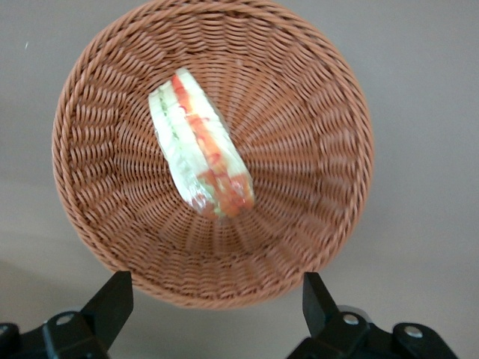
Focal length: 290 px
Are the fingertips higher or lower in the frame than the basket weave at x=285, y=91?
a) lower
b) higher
a
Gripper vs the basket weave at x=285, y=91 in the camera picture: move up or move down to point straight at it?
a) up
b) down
a
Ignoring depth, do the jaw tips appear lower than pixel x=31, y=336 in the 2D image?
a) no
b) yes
a
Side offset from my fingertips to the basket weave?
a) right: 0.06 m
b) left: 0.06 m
a
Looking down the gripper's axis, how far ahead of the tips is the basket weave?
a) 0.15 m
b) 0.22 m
a
